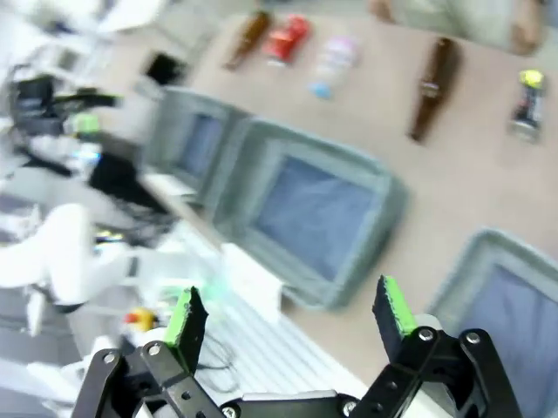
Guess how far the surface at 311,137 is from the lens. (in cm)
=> approximately 45.4 cm
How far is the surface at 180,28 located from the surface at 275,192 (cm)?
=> approximately 270.8 cm
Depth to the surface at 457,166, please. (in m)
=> approximately 0.420 m
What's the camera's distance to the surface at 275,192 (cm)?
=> approximately 59.7 cm
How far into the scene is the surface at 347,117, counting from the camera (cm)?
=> approximately 55.0 cm
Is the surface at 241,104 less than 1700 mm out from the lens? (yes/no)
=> yes
